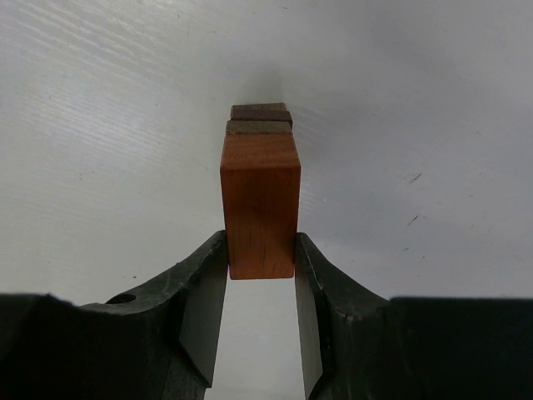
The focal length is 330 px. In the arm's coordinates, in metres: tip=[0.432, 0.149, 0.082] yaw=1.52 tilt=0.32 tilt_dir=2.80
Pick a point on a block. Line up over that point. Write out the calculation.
Block: pixel (260, 166)
Where the gripper would land: (261, 239)
Gap right in the image ~ 0.001 m
Gap up in the image ~ 0.042 m
Image right, in the arm's axes = (cos(yaw), sin(yaw)) = (cos(1.52), sin(1.52)) = (0.051, 0.999)
Image up, in the arm's axes = (-sin(yaw), cos(yaw)) = (-0.999, 0.051)
Move = gap right * image right + gap up * image up = 0.001 * (0.051, 0.999) + 0.042 * (-0.999, 0.051) = (-0.042, 0.003) m
New position = tip + move = (0.432, 0.149) + (-0.042, 0.003) = (0.390, 0.152) m
Distance to move = sqrt((-0.042)**2 + 0.003**2) = 0.042 m
Lined up to begin with (within 0.02 m)? 0.042 >= 0.02, so no
